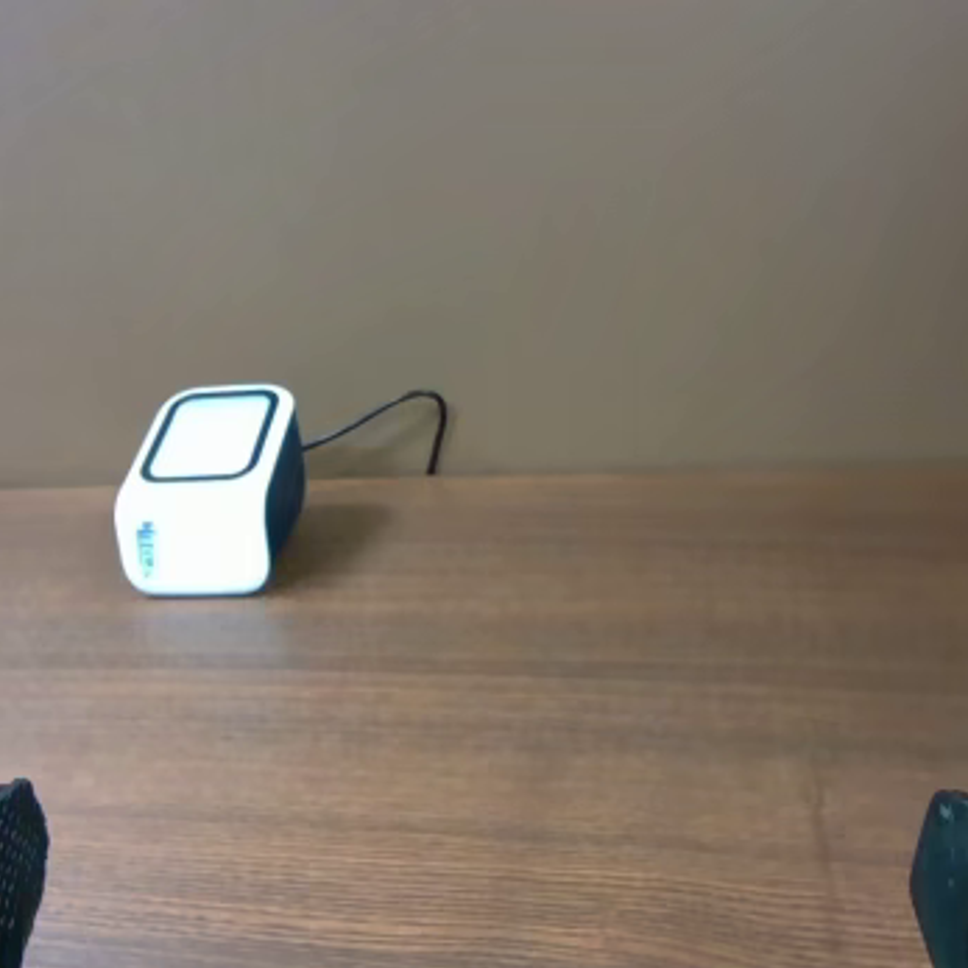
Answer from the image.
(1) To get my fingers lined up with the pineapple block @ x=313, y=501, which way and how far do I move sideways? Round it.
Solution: no pineapple block in view
(2) Figure out whether the scanner @ x=213, y=495 lies left or right of the hand.
Solution: left
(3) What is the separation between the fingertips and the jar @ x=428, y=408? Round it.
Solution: jar not visible
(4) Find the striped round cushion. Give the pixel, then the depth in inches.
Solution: no striped round cushion in this image
